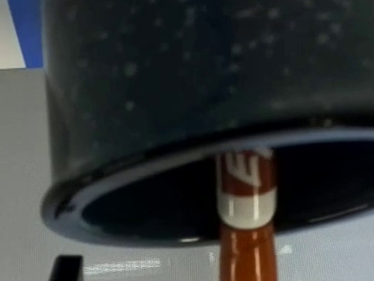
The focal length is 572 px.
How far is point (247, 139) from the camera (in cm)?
9.5
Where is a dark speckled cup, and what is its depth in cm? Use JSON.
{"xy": [247, 32], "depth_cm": 9.9}
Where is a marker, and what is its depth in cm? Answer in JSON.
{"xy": [247, 258], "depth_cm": 16.4}
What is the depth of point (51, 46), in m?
0.134
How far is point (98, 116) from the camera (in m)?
0.111
